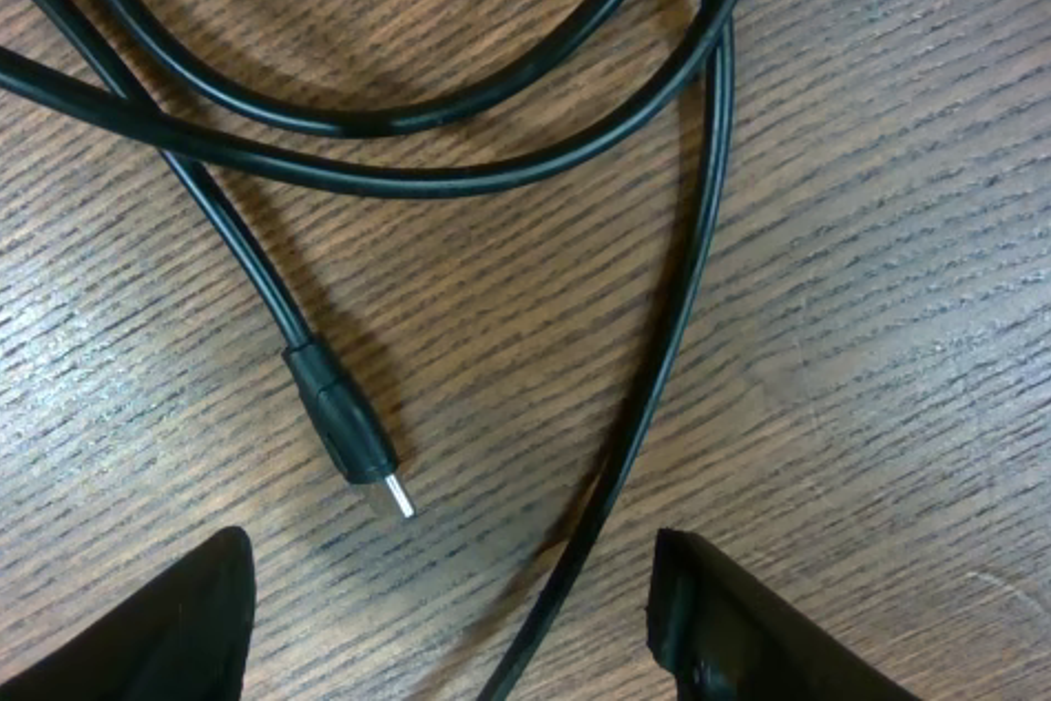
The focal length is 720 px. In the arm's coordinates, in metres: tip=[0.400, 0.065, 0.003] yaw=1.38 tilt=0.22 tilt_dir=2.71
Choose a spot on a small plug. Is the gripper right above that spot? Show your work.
Small plug: at (344, 432)
Where the gripper would land: (458, 512)
Gap right in the image ≈ -0.016 m
Gap up in the image ≈ 0.015 m
Image right, in the arm's axes = (cos(yaw), sin(yaw)) = (cos(1.38), sin(1.38)) = (0.190, 0.982)
Image up, in the arm's axes = (-sin(yaw), cos(yaw)) = (-0.982, 0.190)
Move = gap right × image right + gap up × image up = -0.016 × (0.190, 0.982) + 0.015 × (-0.982, 0.190) = (-0.018, -0.013) m
Target = tip + move = (0.400, 0.065) + (-0.018, -0.013) = (0.382, 0.052) m
Length of the move = √((-0.018)² + (-0.013)²) = 0.022 m
Lined up (within 0.02 m)? 0.022 ≥ 0.02, so no
